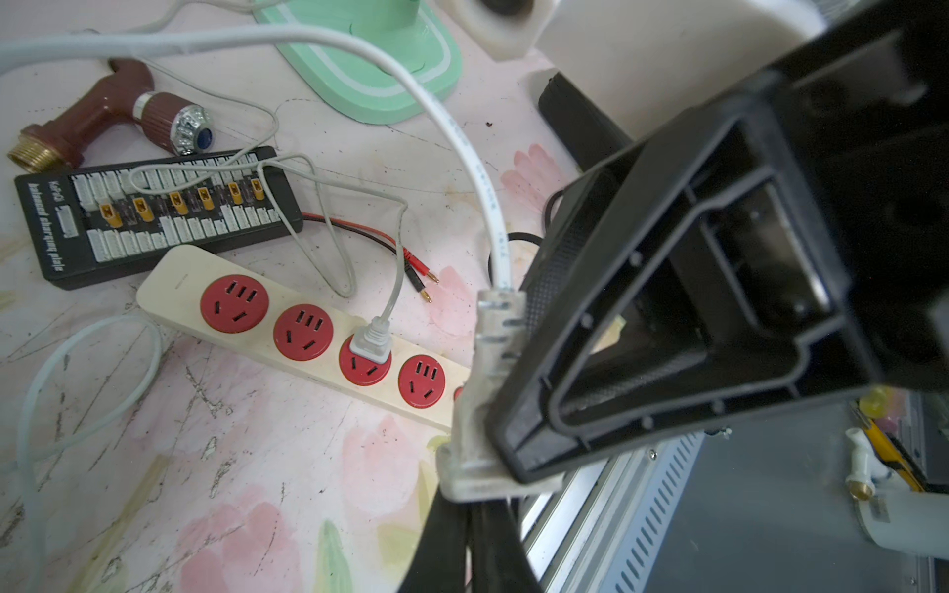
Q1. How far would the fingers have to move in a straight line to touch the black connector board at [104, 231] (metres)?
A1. 0.270

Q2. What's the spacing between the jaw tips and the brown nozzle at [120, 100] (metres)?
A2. 0.326

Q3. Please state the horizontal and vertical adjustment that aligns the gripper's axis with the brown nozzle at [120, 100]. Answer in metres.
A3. left: 0.241 and up: 0.094

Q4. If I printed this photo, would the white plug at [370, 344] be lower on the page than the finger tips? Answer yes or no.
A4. No.

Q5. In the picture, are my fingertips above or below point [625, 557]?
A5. Above.

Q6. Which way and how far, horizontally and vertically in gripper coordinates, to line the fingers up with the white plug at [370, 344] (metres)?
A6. left: 0.066 and down: 0.046

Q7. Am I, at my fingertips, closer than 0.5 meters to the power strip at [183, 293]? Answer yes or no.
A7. Yes.

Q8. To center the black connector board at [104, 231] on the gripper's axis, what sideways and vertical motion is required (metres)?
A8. left: 0.230 and up: 0.024

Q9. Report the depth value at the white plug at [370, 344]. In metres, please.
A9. 0.227

